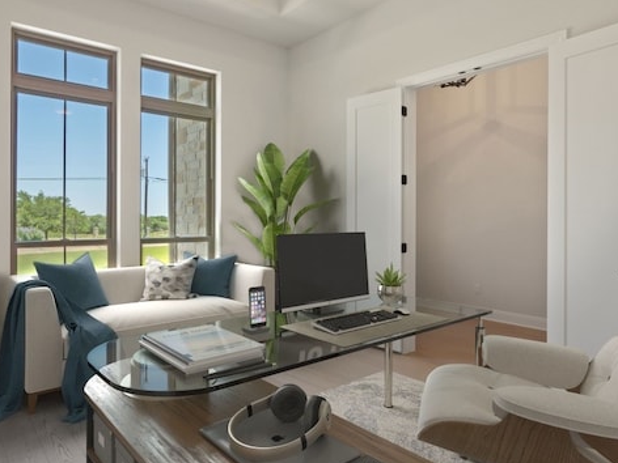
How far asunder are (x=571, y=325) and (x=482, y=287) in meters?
2.53

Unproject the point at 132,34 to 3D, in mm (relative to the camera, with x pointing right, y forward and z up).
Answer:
(-1593, 3951, 1781)

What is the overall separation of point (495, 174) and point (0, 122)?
4.92 m

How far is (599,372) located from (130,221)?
354cm

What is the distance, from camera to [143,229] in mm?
4186

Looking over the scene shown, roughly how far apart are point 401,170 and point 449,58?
0.99 meters

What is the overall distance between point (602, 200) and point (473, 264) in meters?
2.79

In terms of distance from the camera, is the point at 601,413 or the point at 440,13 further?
the point at 440,13

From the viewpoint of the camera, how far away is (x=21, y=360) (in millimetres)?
2694

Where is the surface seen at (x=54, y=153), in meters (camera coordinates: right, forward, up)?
(-2.14, 3.67, 0.65)

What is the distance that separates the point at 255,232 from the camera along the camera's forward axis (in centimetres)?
494

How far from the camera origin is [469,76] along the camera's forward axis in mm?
3742

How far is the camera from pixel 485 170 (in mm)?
5395

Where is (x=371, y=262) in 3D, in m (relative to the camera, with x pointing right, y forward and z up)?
(0.58, 4.28, -0.28)

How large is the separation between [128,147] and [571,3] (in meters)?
3.57

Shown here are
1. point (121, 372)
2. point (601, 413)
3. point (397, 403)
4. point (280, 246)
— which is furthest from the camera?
point (397, 403)

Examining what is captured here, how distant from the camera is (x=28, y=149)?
11.6 ft

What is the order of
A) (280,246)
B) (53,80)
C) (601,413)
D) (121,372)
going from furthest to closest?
(53,80), (280,246), (121,372), (601,413)

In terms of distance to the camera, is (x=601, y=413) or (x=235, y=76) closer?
(x=601, y=413)

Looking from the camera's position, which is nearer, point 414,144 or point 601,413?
point 601,413

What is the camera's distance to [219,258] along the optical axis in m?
4.19

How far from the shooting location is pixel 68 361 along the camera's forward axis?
2.70m

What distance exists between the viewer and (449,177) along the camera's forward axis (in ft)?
18.8
